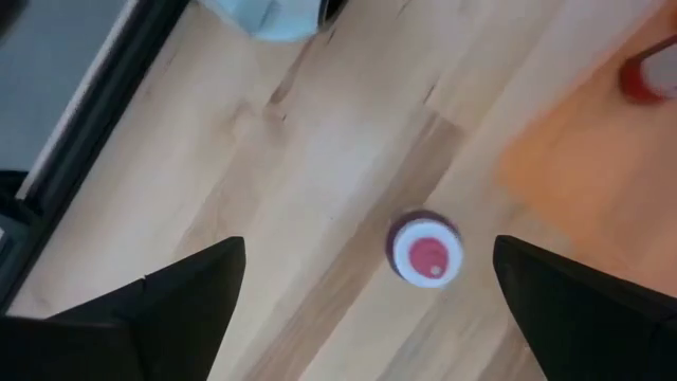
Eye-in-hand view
I want to know how far the point at (x=279, y=329) is from the camera. [m] Answer in JSON.

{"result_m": 0.247}

How far from the camera would you say the point at (x=517, y=20) is? [m] Answer in JSON.

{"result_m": 0.221}

Length of the straight line joining the point at (x=111, y=344) and the point at (x=517, y=20)? [m] Answer in JSON.

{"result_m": 0.264}

the depth at the point at (x=368, y=74)? [m] Answer in JSON.

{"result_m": 0.236}

Depth to the point at (x=505, y=185), please. [m] Answer in JSON.

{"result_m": 0.222}

Along the viewing direction, how far away is the point at (x=444, y=49)? [m] Answer in JSON.

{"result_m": 0.228}

